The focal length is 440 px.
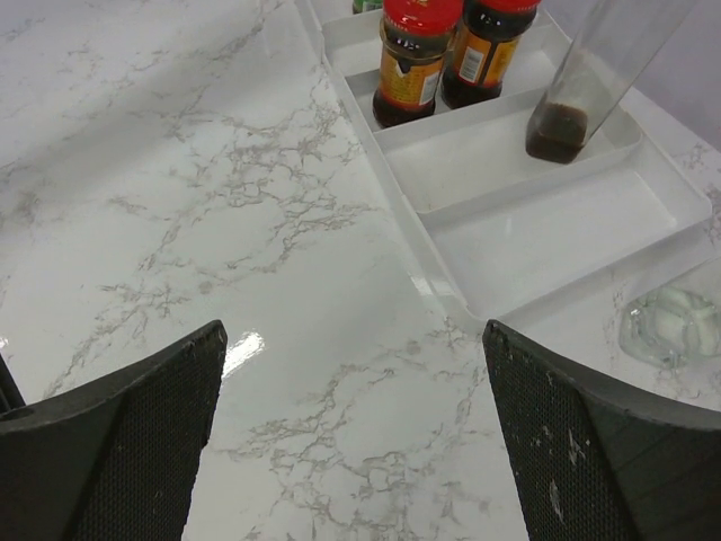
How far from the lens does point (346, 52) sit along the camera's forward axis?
1.700ft

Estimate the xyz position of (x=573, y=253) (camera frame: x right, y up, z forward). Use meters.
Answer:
(0.210, 0.018, 0.428)

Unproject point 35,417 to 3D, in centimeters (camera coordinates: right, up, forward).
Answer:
(-5.5, -2.5, 7.4)

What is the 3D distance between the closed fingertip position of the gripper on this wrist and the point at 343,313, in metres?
0.248

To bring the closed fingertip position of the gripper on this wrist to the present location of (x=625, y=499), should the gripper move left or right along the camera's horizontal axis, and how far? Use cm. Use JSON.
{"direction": "right", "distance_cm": 4.5}

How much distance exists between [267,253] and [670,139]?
467mm

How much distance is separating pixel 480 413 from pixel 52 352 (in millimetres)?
367

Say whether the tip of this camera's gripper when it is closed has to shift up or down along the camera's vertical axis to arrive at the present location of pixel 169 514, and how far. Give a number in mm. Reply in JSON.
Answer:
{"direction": "down", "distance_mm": 38}

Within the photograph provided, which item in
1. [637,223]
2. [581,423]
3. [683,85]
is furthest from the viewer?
[683,85]

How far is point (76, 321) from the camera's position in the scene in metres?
0.383

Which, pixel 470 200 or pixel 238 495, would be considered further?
pixel 470 200

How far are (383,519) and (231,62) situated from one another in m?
0.495

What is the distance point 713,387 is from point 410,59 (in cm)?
39.2

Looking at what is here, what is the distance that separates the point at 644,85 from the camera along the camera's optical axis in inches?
20.73

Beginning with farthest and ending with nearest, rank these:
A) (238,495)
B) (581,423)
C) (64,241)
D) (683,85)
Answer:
(683,85), (64,241), (238,495), (581,423)

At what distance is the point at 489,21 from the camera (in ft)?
1.253

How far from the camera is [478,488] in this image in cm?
34.4

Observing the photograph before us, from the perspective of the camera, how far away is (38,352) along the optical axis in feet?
1.217

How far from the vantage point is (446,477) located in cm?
34.7

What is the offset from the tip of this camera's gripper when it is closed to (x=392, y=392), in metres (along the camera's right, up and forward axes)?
(0.031, -0.081, 0.222)

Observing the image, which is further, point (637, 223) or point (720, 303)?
point (637, 223)

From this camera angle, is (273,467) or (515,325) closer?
(273,467)

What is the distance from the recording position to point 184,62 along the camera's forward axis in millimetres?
507

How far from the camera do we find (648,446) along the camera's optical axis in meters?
0.065

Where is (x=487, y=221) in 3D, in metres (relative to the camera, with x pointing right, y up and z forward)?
(0.127, 0.050, 0.436)

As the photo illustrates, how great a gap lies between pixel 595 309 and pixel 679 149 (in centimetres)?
23.7

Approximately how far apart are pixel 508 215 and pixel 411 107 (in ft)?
0.472
